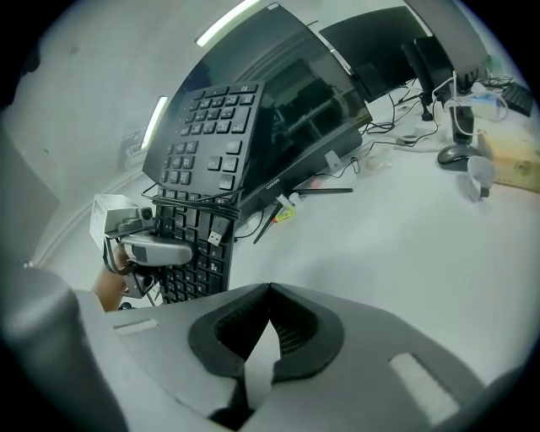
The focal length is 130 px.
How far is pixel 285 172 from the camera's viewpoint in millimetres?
327

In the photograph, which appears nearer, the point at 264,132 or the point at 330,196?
the point at 264,132

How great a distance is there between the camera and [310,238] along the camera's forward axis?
281mm

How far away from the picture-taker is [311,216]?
0.321 m

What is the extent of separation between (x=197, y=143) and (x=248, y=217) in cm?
42.3

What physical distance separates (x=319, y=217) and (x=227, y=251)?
23.8 centimetres

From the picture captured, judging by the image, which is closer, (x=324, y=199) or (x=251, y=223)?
(x=324, y=199)

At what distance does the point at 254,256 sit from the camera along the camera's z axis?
387 millimetres

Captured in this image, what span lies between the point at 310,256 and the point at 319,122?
11.75 inches

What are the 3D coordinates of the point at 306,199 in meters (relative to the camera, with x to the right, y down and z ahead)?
(0.115, -0.060, 0.385)

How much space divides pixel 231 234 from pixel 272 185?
0.250m

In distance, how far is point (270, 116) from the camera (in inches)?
9.45

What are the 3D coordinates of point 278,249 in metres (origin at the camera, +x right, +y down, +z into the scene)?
(0.024, 0.081, 0.331)

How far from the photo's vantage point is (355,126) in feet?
0.760

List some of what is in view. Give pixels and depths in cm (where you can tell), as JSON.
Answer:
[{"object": "curved monitor", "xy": [321, 92]}, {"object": "USB plug", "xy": [212, 240], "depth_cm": 13.2}]

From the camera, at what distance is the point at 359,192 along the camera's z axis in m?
0.253

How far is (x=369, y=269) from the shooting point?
0.153 metres

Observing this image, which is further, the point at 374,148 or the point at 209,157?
the point at 374,148
